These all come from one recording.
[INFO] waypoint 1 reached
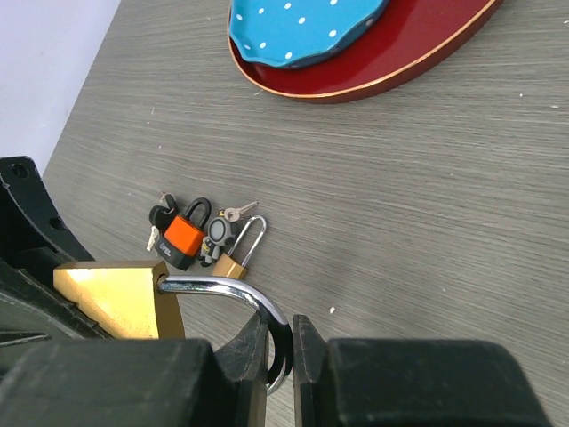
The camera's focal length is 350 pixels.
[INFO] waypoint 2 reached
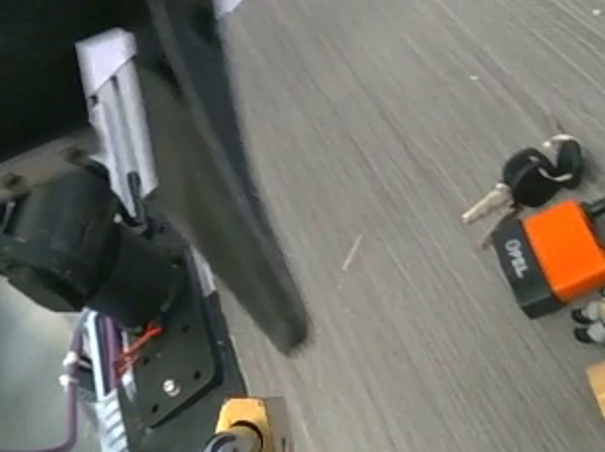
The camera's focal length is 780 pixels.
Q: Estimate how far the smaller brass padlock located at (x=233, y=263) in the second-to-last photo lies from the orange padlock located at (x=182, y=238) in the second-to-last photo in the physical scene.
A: 6 centimetres
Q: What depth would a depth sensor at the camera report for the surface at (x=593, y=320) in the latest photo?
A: 33 centimetres
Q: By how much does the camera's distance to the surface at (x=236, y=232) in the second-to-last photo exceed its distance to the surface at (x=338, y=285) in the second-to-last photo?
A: 5 centimetres
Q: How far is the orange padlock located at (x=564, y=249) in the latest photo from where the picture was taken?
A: 33 centimetres
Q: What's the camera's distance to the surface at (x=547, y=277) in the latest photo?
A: 33 centimetres
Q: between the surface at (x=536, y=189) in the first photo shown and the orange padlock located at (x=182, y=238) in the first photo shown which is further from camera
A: The orange padlock located at (x=182, y=238) in the first photo shown
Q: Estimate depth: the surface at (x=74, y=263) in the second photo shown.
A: 42 centimetres
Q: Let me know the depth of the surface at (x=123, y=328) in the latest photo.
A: 49 centimetres
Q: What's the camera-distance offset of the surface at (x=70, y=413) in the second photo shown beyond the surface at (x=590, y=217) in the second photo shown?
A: 16 centimetres
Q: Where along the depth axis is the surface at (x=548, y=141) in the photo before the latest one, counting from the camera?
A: 20 centimetres
